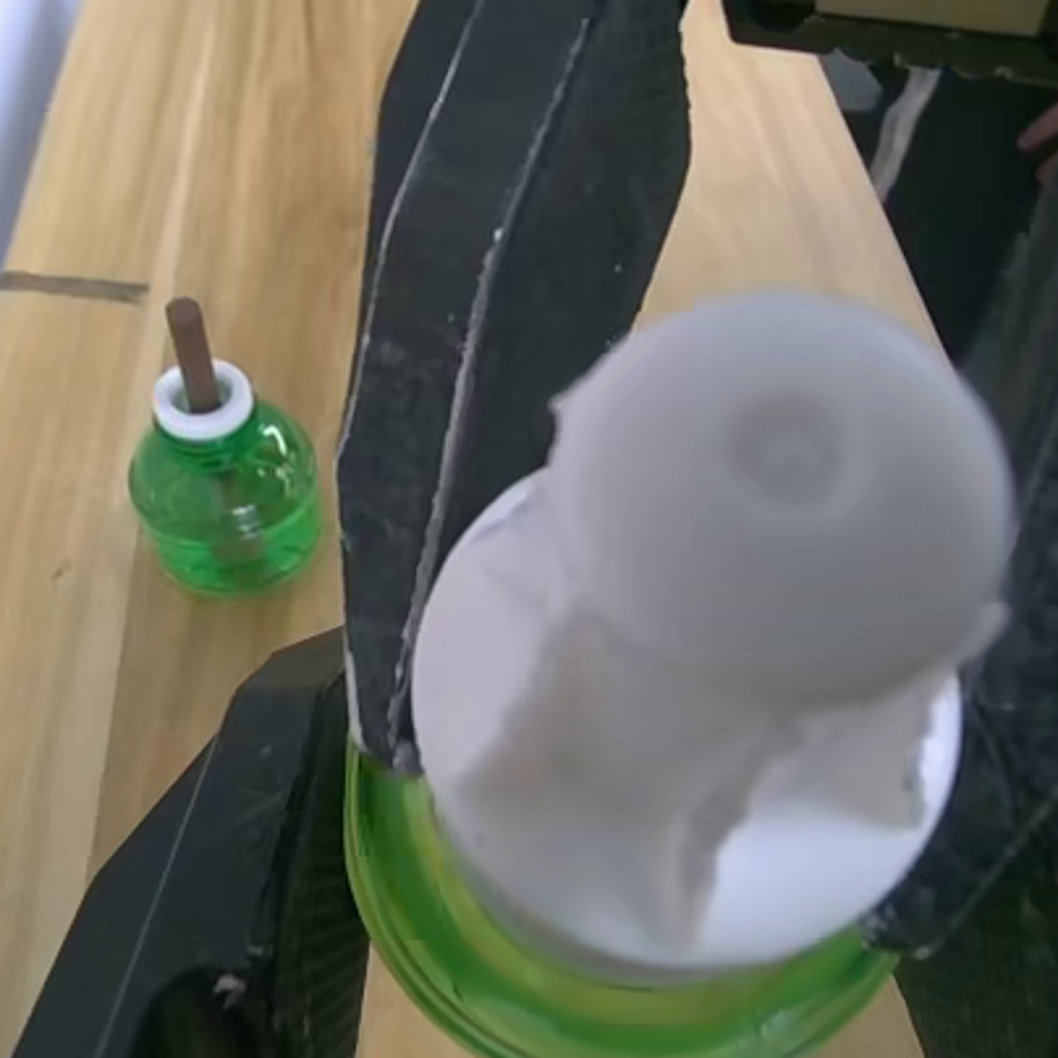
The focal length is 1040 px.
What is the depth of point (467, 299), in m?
0.060
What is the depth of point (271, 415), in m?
0.247
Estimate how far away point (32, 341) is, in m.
0.303
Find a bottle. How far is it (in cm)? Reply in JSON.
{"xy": [226, 498], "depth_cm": 23.9}
